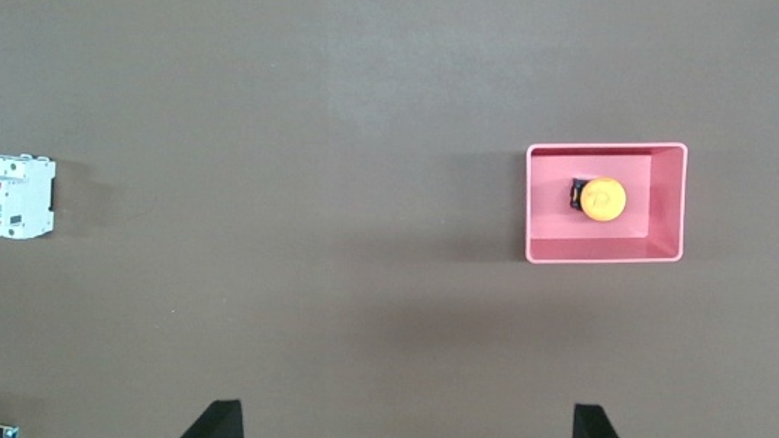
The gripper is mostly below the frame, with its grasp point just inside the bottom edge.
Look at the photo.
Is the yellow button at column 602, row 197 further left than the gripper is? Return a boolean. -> False
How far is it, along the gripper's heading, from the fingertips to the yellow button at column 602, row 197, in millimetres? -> 337mm or so.
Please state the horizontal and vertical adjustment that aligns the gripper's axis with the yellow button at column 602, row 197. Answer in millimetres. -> The gripper should go 148mm right and 35mm up.
